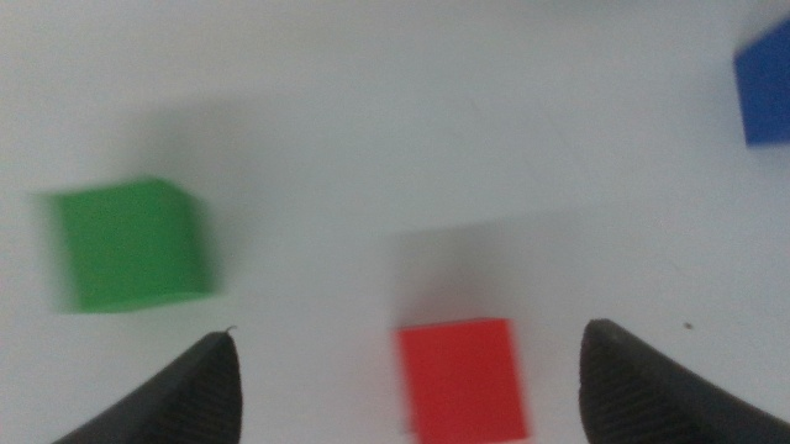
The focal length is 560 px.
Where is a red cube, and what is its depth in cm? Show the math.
Location: (463, 375)
Edges: (406, 391), (520, 376)
Apparent size = √((520 − 406)² + (391 − 376)²) = 115 px
Actual size ≈ 4.8 cm
Distance from the camera = focal length × actual size / apparent size = 560 × 4.8 / 115 = 23.4 cm
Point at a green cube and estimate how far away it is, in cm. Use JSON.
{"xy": [125, 244], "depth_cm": 23.3}
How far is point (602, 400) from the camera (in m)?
0.108
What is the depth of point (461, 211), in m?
0.294
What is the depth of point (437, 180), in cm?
29.6
